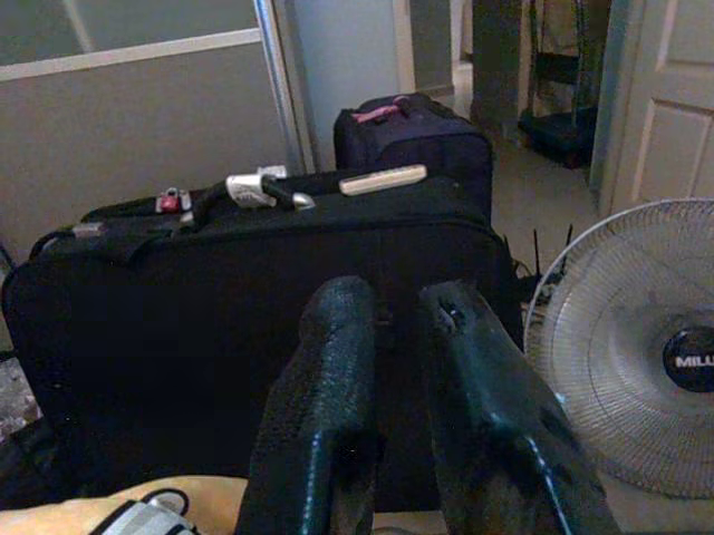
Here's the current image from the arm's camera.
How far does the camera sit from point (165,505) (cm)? The camera is 32.1cm from point (165,505).
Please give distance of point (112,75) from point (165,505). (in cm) The distance is about 73.3cm.
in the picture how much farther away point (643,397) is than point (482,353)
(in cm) Point (643,397) is farther by 59.9cm.
